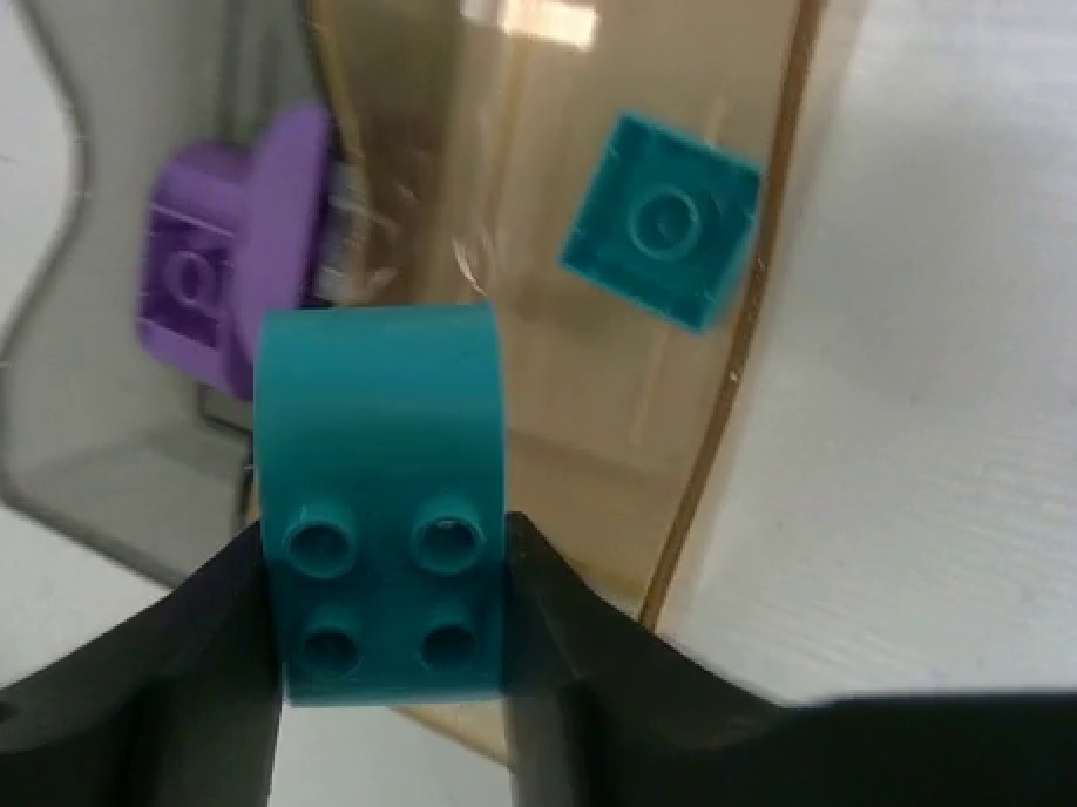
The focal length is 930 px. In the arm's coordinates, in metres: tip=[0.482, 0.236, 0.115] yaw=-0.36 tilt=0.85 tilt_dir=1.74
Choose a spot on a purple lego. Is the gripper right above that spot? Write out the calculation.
Purple lego: pixel (238, 214)
Going straight down, the gripper lands at: (574, 446)
Error right in the picture ~ -0.074 m
Error up in the picture ~ 0.054 m
Picture right, in the arm's axes = (cos(yaw), sin(yaw)) = (cos(-0.36), sin(-0.36)) = (0.936, -0.352)
Picture up, in the arm's axes = (-sin(yaw), cos(yaw)) = (0.352, 0.936)
Move = error right * picture right + error up * picture up = -0.074 * (0.936, -0.352) + 0.054 * (0.352, 0.936) = (-0.050, 0.077) m
New position = tip + move = (0.482, 0.236) + (-0.050, 0.077) = (0.432, 0.313) m
Length of the move = sqrt((-0.050)**2 + 0.077**2) = 0.092 m
Lined up (within 0.02 m)? 0.092 >= 0.02, so no
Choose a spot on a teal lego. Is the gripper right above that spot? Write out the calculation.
Teal lego: pixel (378, 397)
Going straight down, the gripper lands at: (574, 446)
Error right in the picture ~ 0.014 m (as if seen from straight overhead; perspective puts the point's pixel left of the landing spot)
Error up in the picture ~ 0.026 m
Picture right, in the arm's axes = (cos(yaw), sin(yaw)) = (cos(-0.36), sin(-0.36)) = (0.936, -0.352)
Picture up, in the arm's axes = (-sin(yaw), cos(yaw)) = (0.352, 0.936)
Move = error right * picture right + error up * picture up = 0.014 * (0.936, -0.352) + 0.026 * (0.352, 0.936) = (0.022, 0.019) m
New position = tip + move = (0.482, 0.236) + (0.022, 0.019) = (0.504, 0.255) m
Length of the move = sqrt(0.022**2 + 0.019**2) = 0.029 m
Lined up (within 0.02 m)? 0.029 >= 0.02, so no
